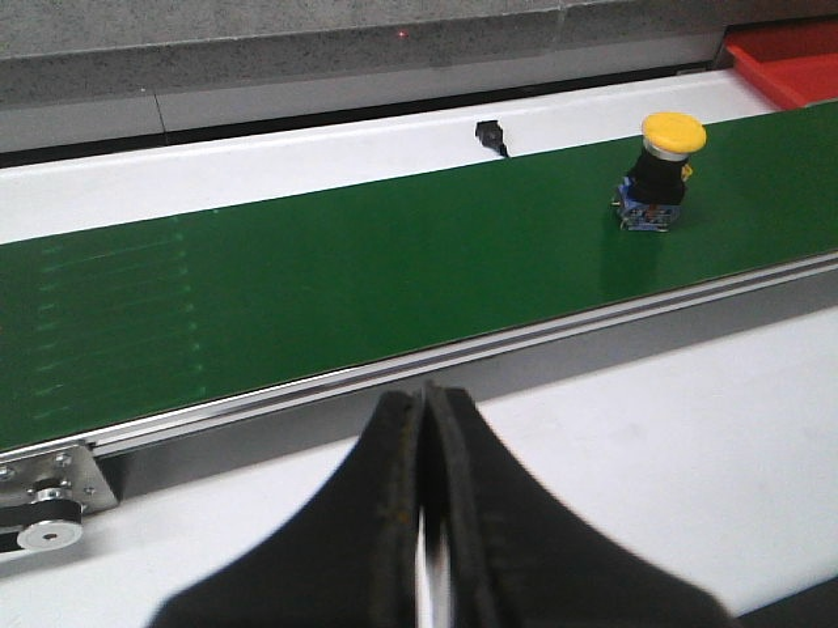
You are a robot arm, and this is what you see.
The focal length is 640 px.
Operator: Which side of the image, left or right, is farther from the red tray at [787, 59]?
(1) right
(2) left
Robot: 2
Operator: Is the horizontal gap from the yellow button at [673, 131] to the right edge bigger than half the image width?
(1) no
(2) yes
Robot: 1
Operator: To drop the red tray at [787, 59] out of the shot soonest, which way should the camera pan, left or right?
(1) left
(2) right
Robot: 1
